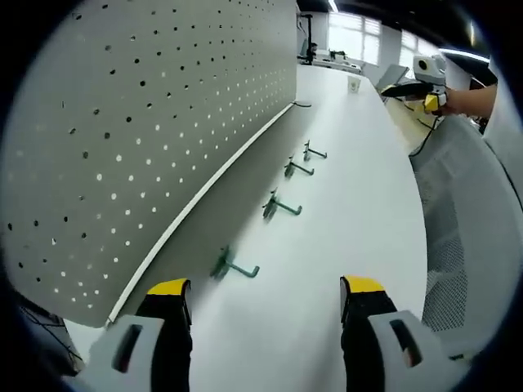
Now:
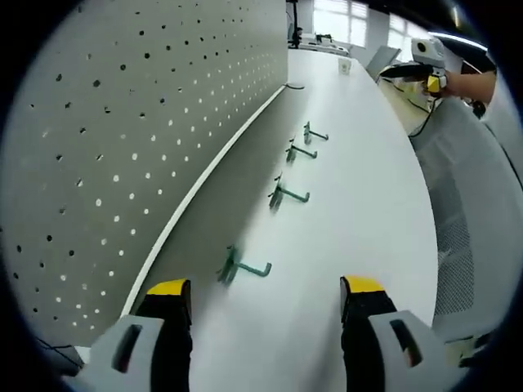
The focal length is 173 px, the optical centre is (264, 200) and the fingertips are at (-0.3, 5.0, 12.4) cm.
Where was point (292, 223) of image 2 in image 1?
[284, 232]
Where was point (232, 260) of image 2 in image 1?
[224, 260]
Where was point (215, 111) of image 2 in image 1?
[222, 126]
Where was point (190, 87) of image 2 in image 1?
[200, 103]
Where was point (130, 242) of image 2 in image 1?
[136, 235]
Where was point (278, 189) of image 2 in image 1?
[272, 201]
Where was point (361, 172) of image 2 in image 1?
[356, 189]
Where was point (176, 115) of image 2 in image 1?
[186, 128]
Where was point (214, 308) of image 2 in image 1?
[205, 303]
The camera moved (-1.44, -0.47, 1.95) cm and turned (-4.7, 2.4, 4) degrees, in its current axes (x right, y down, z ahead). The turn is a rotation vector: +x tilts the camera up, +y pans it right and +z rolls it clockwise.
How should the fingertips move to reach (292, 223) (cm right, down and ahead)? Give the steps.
In image 1: (284, 232)
Lens distortion: small
With the camera's turn undone = (284, 232) rotated by (4.7, -2.4, -4) degrees = (278, 216)
Shift in x = 278 − 292 = -14 px
Pixels from centre = 278 − 264 = 14 px
Depth = (focal length × move right − pixels from centre × move ahead) ÷ shift = (173 × (-1.44) − 14 × 1.95) ÷ (-14) = (-249.12 − 27.3) ÷ (-14) = -276.42 ÷ (-14) = 19.7 cm
Right of the camera = (x − centre x) × depth ÷ focal length = (292 − 264) × 19.7 ÷ 173 = 3.2 cm
Down from the camera = (y − centre y) × depth ÷ focal length = (223 − 200) × 19.7 ÷ 173 = 2.6 cm
From the fingertips = (right, down, depth) − fingertips = (3.2, 2.6, 19.7) − (-0.3, 5.0, 12.4) = (3.5, -2.4, 7.3) cm
Would closing now pinch that exact spot? no
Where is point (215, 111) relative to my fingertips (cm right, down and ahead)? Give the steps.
In image 1: (222, 126)
Lens distortion: too large to triangulate
Estimated depth ≈ 20.5 cm
Right of the camera ≈ -6.6 cm
Down from the camera ≈ -12.0 cm
From the fingertips = (right, down, depth) − fingertips = (-6.6, -12.0, 20.5) − (-0.3, 5.0, 12.4) = (-6.3, -17.0, 8.1) cm
Would closing now pinch that exact spot? no
